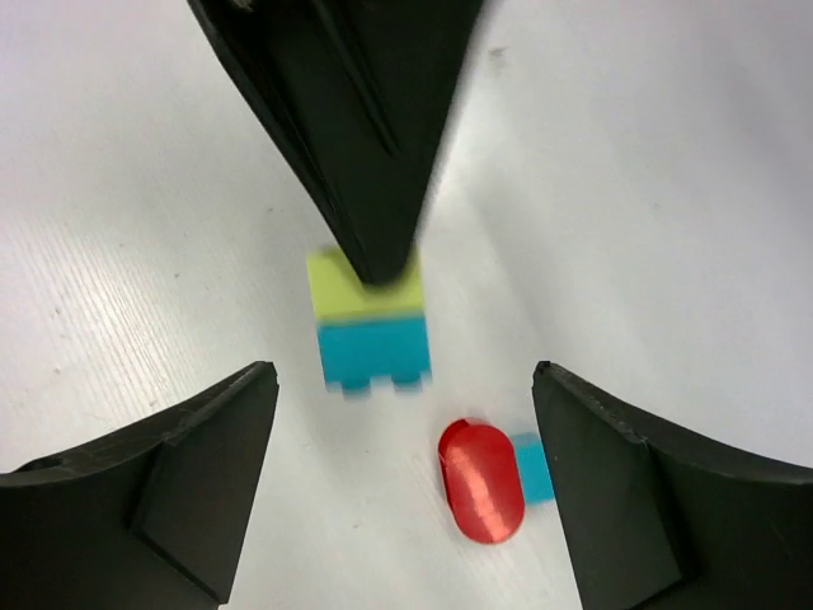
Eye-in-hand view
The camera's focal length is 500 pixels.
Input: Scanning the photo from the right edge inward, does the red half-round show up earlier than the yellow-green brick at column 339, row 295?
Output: Yes.
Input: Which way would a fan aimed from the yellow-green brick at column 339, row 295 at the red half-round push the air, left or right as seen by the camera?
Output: Right.
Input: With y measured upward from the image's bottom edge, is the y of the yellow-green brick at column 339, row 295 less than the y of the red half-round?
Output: No.
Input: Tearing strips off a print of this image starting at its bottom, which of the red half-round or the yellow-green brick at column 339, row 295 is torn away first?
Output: The red half-round.
